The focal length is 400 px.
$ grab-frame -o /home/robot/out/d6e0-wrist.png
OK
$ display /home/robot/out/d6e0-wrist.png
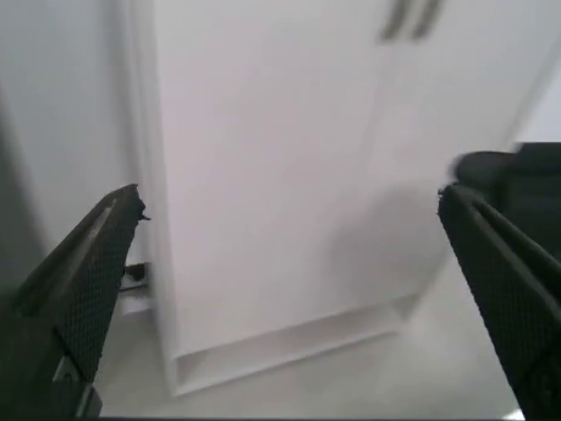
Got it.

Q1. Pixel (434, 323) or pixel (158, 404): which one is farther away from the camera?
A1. pixel (434, 323)

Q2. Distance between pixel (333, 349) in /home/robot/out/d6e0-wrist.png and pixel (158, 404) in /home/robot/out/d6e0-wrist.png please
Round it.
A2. 14 inches

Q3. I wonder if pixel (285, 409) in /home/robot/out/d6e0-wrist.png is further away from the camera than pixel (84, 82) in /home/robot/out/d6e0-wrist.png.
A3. yes

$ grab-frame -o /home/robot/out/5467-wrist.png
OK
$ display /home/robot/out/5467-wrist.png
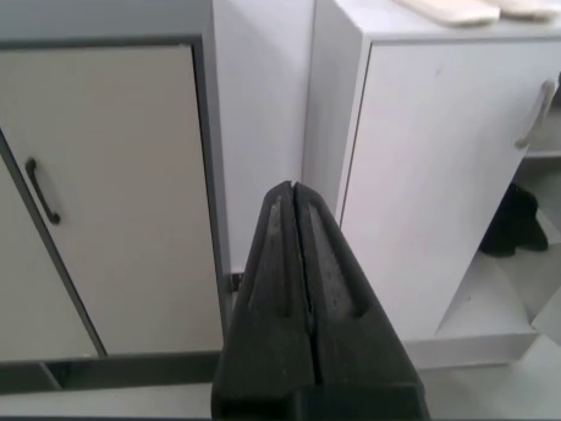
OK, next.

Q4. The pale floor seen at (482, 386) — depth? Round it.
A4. 36 inches

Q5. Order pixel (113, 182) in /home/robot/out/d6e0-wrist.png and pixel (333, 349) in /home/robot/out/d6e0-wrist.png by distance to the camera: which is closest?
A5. pixel (113, 182) in /home/robot/out/d6e0-wrist.png

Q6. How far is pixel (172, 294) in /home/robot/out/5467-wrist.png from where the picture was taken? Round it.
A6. 27 inches

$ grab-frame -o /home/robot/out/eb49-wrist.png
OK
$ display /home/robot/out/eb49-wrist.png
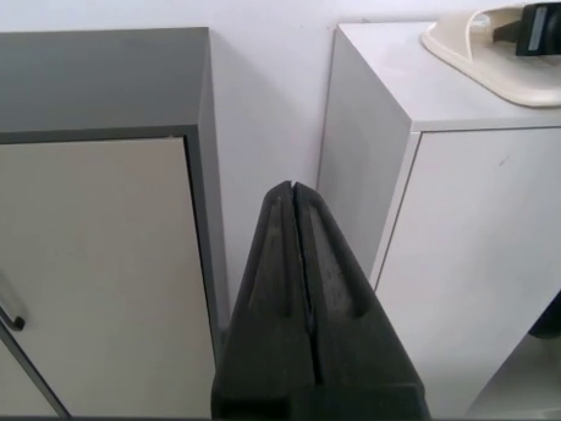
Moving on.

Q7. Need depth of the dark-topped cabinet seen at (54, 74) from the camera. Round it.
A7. 17 inches

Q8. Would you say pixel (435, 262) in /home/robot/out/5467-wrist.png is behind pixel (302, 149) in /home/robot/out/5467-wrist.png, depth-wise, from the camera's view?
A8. no

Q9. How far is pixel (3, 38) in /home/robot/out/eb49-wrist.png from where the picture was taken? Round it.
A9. 20 inches

